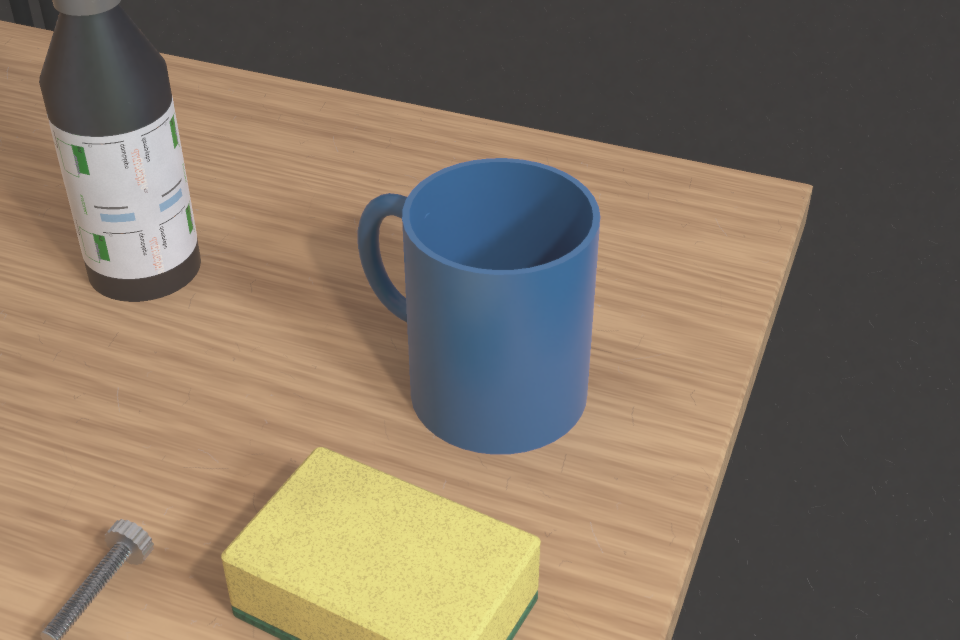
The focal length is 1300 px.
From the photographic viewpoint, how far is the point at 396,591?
47.5 centimetres

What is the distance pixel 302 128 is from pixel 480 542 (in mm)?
368

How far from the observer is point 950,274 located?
1808 millimetres

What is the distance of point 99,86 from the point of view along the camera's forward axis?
58.3cm

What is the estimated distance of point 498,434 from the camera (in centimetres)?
57.1

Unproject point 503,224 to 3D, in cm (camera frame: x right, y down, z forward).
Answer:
(1.1, -4.4, 59.5)

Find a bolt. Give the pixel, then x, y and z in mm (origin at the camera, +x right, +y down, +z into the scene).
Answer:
[122, 550], at (-143, 92, 522)

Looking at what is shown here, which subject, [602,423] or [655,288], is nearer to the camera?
[602,423]

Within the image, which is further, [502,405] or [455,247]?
[455,247]

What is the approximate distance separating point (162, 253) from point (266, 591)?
0.224 meters

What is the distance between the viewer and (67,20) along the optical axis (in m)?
0.578

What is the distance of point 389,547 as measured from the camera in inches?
19.33

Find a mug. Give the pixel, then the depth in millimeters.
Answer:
(493, 324), 529 millimeters

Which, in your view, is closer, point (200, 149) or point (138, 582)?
point (138, 582)

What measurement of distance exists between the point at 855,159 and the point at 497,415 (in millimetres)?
1599

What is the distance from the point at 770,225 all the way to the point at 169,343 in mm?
324

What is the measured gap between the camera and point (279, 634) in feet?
1.645

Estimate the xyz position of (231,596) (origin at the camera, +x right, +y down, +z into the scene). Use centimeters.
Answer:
(-9.6, 10.7, 50.3)

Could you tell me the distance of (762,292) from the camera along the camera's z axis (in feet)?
2.182
